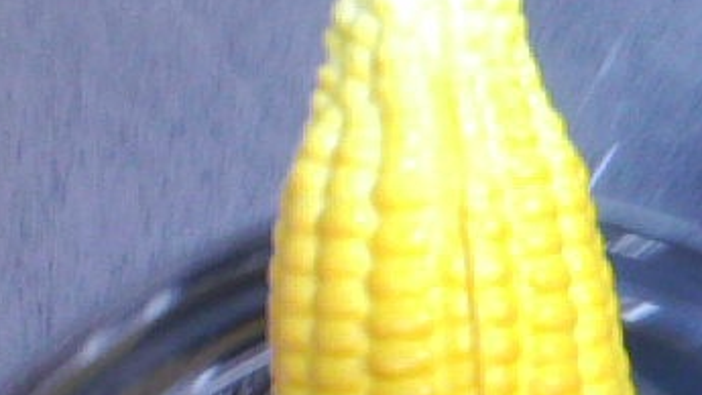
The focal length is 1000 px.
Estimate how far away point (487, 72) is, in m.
0.104
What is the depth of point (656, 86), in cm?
43.7
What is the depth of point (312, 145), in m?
0.105
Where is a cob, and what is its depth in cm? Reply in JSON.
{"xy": [454, 393], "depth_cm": 9.7}
